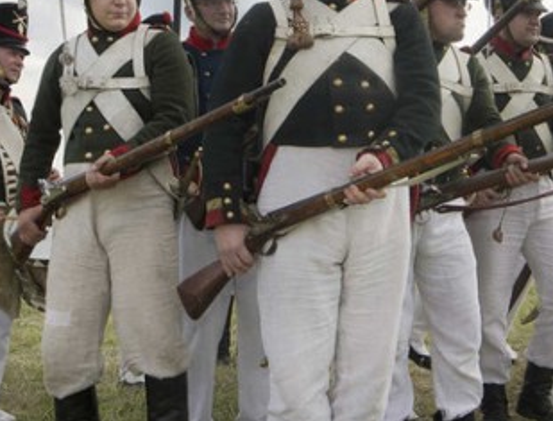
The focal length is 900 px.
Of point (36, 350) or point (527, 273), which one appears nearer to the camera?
point (527, 273)

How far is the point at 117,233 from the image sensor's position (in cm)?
452

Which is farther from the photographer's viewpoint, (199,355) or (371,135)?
(199,355)

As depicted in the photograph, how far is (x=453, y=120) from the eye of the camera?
5.22m

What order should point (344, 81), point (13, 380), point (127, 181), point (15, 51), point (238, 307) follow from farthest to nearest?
1. point (13, 380)
2. point (15, 51)
3. point (238, 307)
4. point (127, 181)
5. point (344, 81)

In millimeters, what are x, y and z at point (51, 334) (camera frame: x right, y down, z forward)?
(-1071, 584, 4552)

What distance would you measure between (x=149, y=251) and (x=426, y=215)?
146 cm

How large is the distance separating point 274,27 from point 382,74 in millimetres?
517

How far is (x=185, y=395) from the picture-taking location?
4.68 m

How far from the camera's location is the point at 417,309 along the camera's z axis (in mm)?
7860

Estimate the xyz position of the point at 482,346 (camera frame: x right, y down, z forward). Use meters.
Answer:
(1.28, 0.85, 5.57)

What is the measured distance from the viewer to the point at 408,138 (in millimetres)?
3770

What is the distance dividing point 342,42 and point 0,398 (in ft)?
15.2

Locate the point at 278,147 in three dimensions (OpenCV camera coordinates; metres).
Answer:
(0.01, -0.27, 3.94)

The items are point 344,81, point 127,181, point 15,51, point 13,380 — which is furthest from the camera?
point 13,380

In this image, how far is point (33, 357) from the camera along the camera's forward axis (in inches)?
342

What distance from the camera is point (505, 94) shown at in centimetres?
586

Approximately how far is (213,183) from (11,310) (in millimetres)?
3030

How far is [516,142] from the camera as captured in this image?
18.9ft

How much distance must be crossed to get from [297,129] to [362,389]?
1.12m

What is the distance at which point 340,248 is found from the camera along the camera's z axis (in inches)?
149

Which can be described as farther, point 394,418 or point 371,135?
point 394,418

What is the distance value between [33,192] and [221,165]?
4.39ft
